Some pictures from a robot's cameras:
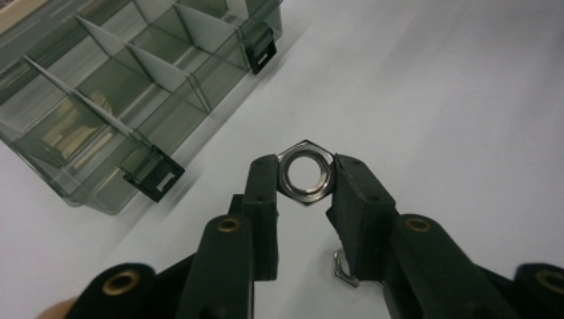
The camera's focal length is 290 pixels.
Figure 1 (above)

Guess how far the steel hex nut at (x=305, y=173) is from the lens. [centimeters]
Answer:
About 18.8 centimetres.
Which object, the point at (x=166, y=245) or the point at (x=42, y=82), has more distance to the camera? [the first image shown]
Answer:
The point at (x=42, y=82).
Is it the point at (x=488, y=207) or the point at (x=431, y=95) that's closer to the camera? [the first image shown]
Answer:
The point at (x=488, y=207).
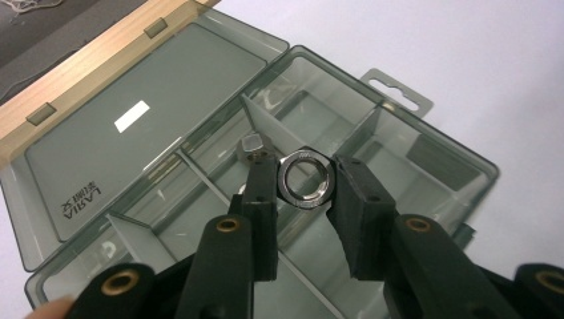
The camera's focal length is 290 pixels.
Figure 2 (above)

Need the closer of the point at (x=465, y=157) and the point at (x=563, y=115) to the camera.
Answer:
The point at (x=465, y=157).
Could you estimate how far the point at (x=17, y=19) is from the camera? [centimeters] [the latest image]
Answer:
About 145.4 centimetres.
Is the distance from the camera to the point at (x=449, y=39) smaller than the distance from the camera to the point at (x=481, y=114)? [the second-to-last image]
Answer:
No.
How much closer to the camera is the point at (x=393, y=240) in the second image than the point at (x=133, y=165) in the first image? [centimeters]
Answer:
10.1 centimetres.
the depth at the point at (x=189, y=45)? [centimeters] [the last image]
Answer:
About 24.3 centimetres.
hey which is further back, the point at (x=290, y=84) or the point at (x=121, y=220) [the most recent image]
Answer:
The point at (x=290, y=84).
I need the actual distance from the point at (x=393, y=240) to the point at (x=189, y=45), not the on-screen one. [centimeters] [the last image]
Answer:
About 23.4 centimetres.
